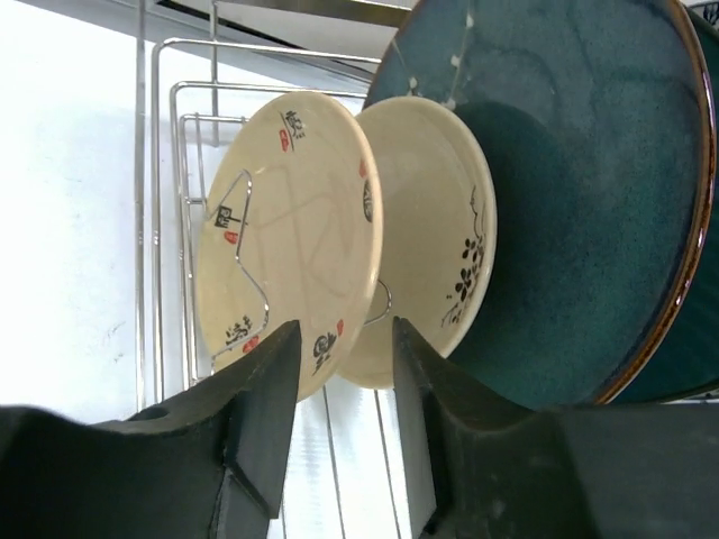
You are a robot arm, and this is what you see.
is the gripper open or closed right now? The gripper is open, with a gap between its fingers.
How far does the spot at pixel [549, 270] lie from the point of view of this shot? approximately 6 inches
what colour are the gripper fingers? dark grey / black
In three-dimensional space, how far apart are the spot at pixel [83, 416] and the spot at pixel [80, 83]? approximately 9 inches
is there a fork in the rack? no, none visible
